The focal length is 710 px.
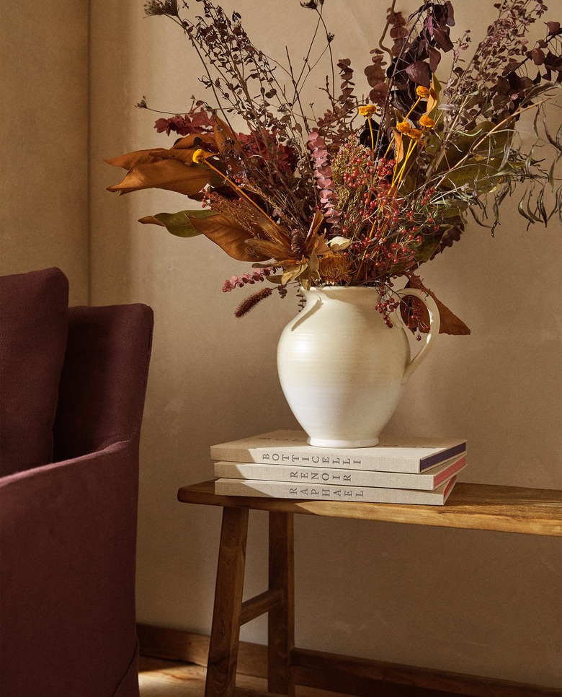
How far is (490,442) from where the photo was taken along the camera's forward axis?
1482 millimetres

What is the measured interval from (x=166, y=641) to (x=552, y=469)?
1009 mm

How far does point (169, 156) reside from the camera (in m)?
1.22

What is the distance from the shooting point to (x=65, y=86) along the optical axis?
5.96 ft

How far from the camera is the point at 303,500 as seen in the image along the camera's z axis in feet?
3.67

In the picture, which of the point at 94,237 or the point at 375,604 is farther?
the point at 94,237

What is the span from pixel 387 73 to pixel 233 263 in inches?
24.0

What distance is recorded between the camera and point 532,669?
1.45m

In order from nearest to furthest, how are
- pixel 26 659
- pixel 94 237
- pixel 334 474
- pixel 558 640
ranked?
pixel 26 659
pixel 334 474
pixel 558 640
pixel 94 237

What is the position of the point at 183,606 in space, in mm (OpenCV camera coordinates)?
(-241, 635, 1759)

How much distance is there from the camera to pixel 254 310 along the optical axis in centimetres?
168

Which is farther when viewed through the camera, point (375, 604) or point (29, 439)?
point (375, 604)

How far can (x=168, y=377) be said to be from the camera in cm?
179

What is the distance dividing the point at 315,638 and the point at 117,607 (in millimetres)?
659

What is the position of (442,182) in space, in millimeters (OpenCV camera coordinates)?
(264, -271, 1163)

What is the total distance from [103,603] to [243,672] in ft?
2.42

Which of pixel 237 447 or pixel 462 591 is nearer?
pixel 237 447

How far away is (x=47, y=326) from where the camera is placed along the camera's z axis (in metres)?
1.16

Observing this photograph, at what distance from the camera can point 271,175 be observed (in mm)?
1185

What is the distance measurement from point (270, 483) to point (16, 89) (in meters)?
1.16

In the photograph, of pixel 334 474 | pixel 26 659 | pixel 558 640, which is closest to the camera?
pixel 26 659

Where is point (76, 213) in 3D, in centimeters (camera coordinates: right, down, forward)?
(-53, -35, 186)

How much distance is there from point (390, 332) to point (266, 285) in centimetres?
57
